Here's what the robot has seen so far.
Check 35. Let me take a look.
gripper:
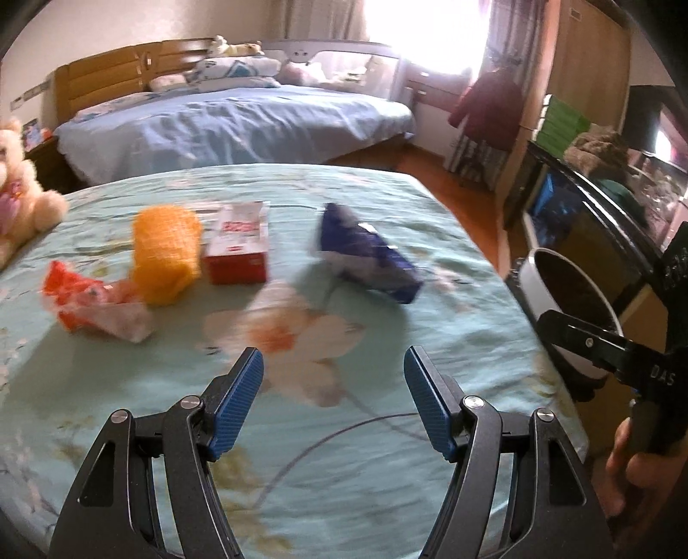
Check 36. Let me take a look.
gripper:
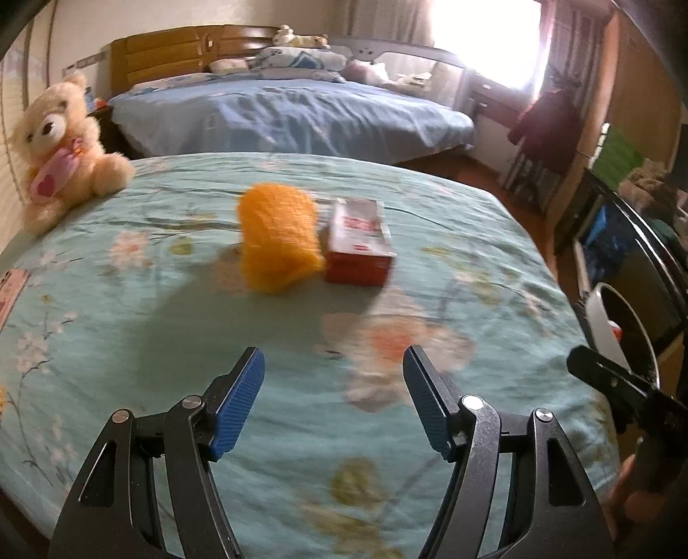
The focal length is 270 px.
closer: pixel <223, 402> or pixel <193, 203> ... pixel <223, 402>
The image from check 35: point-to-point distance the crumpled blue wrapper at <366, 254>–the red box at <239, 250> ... 96 mm
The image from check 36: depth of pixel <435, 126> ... 961 mm
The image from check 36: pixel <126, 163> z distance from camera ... 253 mm
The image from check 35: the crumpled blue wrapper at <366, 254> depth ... 197 mm
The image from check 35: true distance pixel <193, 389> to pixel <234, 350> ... 39 mm
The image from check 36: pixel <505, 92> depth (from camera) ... 1560 mm
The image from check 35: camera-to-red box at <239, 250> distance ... 193 mm
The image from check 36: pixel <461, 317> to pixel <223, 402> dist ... 186 mm
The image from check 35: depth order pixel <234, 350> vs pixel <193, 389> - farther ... pixel <234, 350>
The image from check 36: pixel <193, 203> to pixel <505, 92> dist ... 2744 mm
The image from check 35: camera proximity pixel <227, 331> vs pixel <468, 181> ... pixel <227, 331>
